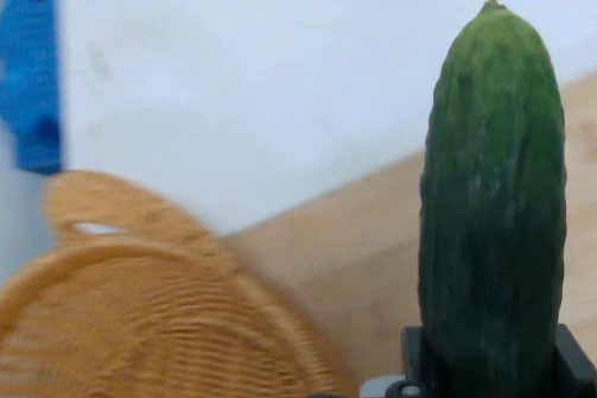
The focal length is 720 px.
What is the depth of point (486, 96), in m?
0.15
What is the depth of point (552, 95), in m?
0.15
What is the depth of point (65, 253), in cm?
41.5
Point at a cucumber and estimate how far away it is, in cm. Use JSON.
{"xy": [493, 178], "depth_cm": 15.1}
